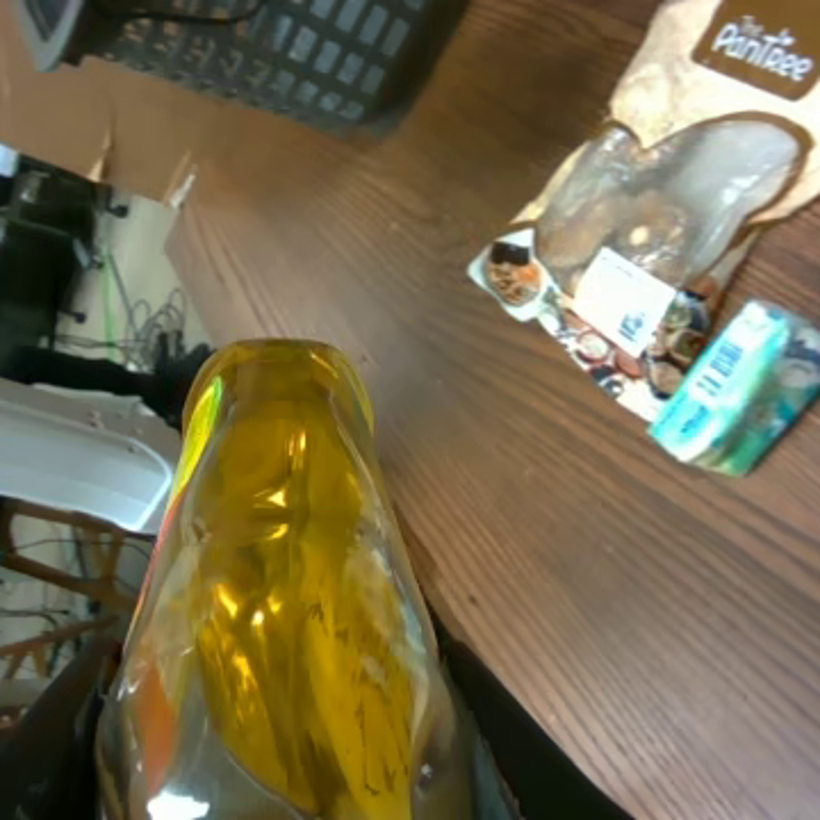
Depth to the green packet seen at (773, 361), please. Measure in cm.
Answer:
30.4 cm
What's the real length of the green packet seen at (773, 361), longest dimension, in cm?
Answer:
7.2 cm
